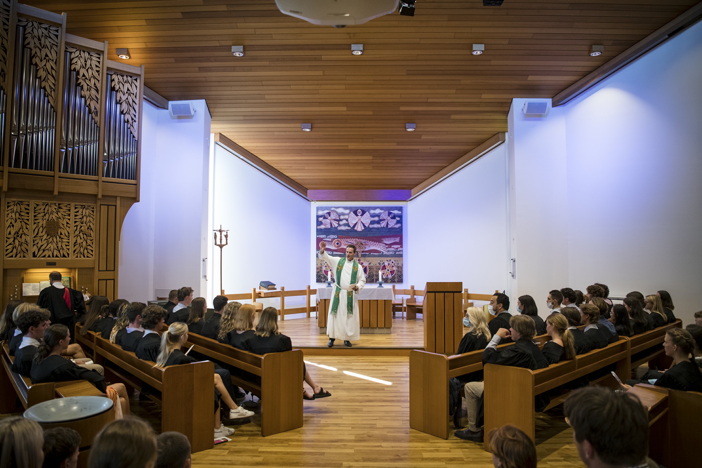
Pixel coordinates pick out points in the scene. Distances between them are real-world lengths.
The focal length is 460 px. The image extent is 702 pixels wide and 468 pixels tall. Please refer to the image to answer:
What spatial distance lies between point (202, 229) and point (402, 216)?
19.2 ft

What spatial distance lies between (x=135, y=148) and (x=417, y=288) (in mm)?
7400

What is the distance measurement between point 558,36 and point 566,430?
4775 mm

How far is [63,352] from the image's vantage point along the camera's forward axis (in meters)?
4.18

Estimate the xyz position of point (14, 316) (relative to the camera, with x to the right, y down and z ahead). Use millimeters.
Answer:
(-2959, 729, 4074)

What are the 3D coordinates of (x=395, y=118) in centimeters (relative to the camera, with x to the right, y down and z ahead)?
(78, -205, 822)

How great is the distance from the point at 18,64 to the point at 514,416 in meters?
6.31

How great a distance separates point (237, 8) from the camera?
5527mm

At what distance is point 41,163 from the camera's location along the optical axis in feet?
18.4

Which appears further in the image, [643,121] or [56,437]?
[643,121]

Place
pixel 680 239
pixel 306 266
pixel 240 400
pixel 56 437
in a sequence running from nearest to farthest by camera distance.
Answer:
pixel 56 437 → pixel 240 400 → pixel 680 239 → pixel 306 266

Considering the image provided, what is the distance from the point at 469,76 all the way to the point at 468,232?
12.4ft

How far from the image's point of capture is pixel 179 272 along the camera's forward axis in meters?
7.52

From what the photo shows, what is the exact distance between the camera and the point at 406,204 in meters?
12.1

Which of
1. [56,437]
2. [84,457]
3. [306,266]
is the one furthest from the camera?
[306,266]

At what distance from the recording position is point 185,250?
7543 mm

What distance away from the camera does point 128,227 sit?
719 centimetres

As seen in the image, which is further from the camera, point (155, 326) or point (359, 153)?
point (359, 153)

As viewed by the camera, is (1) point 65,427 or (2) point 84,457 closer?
(1) point 65,427

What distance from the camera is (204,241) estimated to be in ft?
25.2

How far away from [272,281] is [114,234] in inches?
189

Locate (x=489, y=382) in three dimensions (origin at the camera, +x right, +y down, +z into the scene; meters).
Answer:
(1.05, 1.13, 3.53)

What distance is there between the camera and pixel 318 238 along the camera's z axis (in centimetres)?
1205
